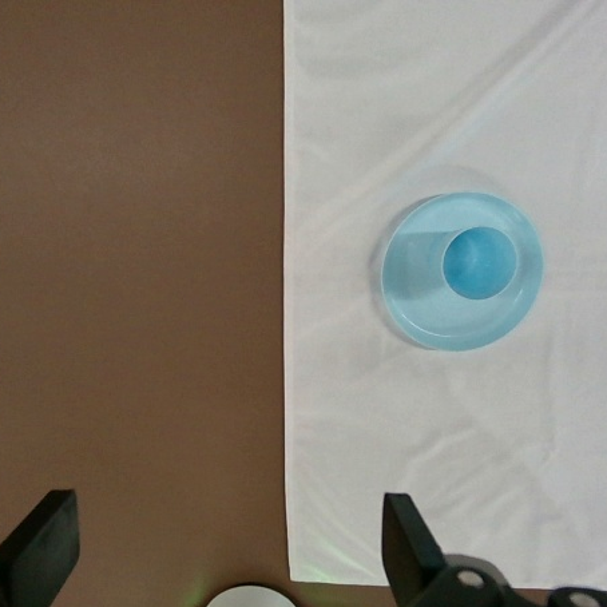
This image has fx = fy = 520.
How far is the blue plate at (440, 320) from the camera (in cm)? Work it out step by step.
Real size ~ 18.5 cm
Edges: (383, 271), (542, 271)
Apparent size = 542 - 383 = 159 px
Distance from the camera = focal length * real size / apparent size = 520 * 18.5 / 159 = 60.5 cm
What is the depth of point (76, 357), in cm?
64.5
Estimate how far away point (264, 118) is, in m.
0.57
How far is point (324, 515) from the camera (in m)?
0.69
